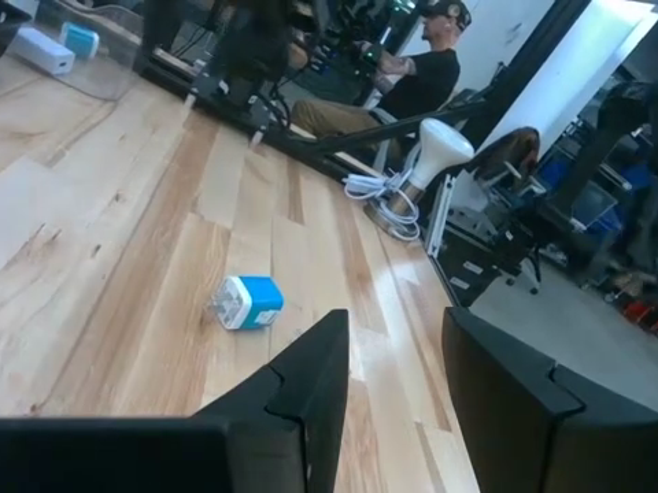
In this picture, how far from the camera is pixel (592, 45)?
A: 747 cm B: 415 cm
Answer: B
the depth at pixel (111, 119)?
A: 17 cm B: 29 cm C: 50 cm D: 85 cm
Answer: C
how far past pixel (121, 395) is pixel (283, 258), depth-wise
A: 40 cm B: 21 cm
Answer: B
Estimate the extra distance from the camera to pixel (586, 65) compared with pixel (210, 208).
A: 132 cm B: 78 cm C: 223 cm D: 378 cm
Answer: D
What's the distance from my viewpoint to pixel (428, 429)?
A: 61 cm B: 37 cm
Answer: B
